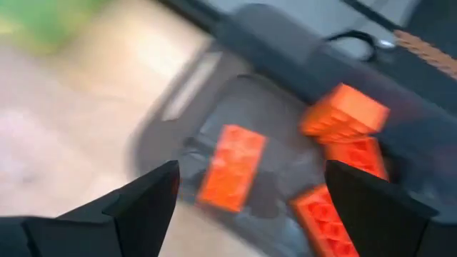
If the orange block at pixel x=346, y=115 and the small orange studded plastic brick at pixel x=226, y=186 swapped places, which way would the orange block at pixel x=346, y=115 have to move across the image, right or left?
left
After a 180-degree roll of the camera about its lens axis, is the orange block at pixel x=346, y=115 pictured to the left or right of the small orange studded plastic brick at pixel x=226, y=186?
left
